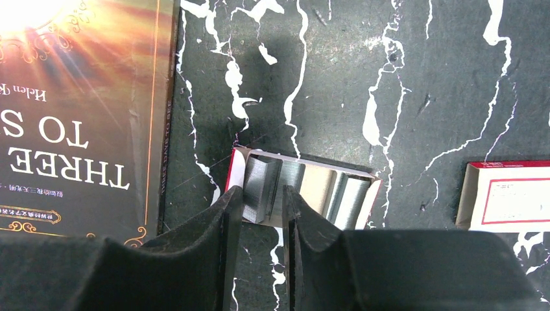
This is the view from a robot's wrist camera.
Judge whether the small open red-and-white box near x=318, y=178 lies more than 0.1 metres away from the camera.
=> yes
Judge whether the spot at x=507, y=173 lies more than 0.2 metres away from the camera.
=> no
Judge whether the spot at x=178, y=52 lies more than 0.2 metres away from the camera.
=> no
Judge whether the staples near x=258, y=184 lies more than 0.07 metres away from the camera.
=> yes
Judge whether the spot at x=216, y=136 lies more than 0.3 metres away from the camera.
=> no
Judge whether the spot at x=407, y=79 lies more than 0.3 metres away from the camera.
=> no
